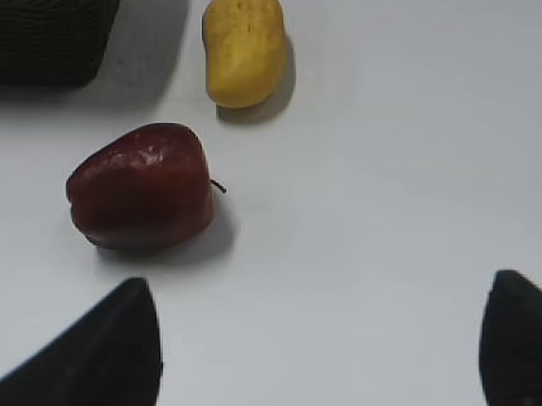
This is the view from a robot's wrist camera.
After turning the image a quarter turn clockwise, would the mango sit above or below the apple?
below
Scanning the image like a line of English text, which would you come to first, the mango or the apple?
the apple
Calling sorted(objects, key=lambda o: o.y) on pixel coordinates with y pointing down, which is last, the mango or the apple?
the apple
